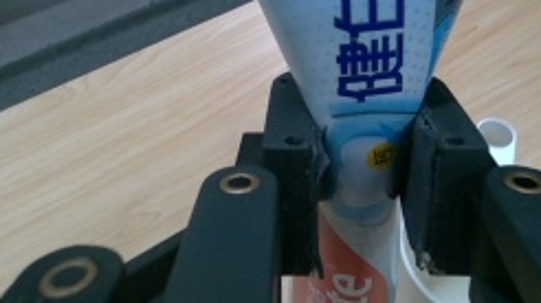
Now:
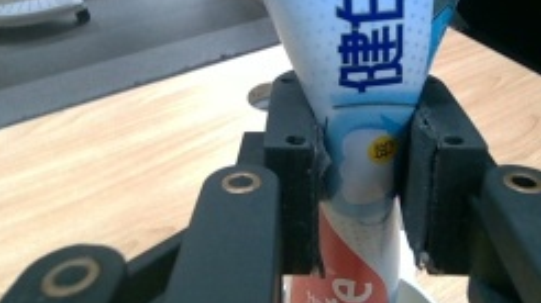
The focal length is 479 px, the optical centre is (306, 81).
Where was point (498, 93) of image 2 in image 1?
[536, 6]
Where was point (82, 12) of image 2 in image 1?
out of view
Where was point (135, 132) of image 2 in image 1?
[211, 67]
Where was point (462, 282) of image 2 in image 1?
hidden
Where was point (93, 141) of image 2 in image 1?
[177, 78]
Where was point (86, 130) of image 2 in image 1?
[167, 68]
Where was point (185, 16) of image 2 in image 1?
out of view
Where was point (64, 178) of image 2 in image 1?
[162, 114]
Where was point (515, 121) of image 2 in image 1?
out of view
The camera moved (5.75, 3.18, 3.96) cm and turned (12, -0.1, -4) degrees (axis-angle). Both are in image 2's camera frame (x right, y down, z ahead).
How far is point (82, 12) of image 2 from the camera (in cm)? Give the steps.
In image 1: out of view, so can't triangulate
Depth by eye ≈ 191.5 cm
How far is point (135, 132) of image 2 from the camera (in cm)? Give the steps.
In image 1: (211, 67)
Lens distortion: small
With the camera's turn undone = (211, 67) rotated by (-12, 0.1, 4) degrees = (208, 161)
Disparity in x = 208 - 135 = 73 px
Pixels from centre = 208 - 306 = -98 px
Depth = (focal length * move right - pixels from centre * move ahead) / disparity = (479 * 5.75 - (-98) * 3.96) / 73 = (2754.25 - (-388.08)) / 73 = 3142.33 / 73 = 43.0 cm
